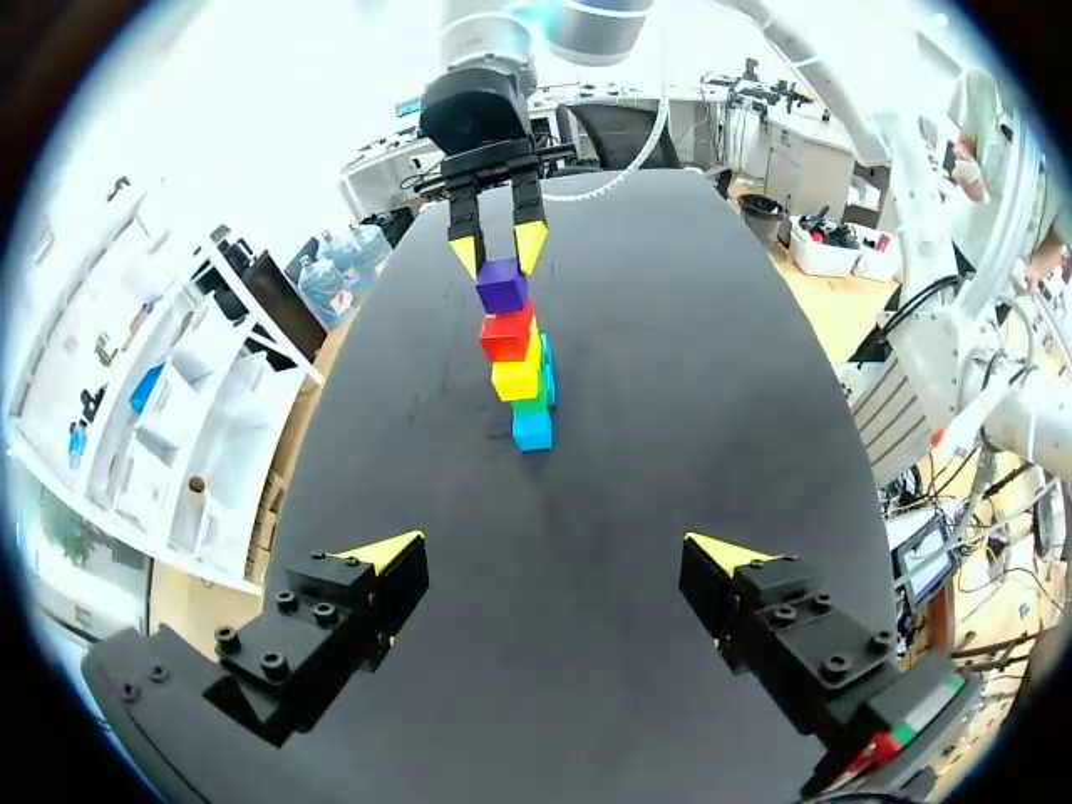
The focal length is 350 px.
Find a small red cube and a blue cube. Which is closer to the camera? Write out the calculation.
Small red cube: at (505, 334), depth: about 25.6 cm
Blue cube: at (533, 434), depth: about 31.2 cm
Depths: 25.6 < 31.2
Closer: small red cube
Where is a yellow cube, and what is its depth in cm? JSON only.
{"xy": [515, 377], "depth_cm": 27.1}
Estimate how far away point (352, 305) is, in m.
1.929
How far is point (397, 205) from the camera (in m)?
2.682
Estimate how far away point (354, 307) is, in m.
1.939
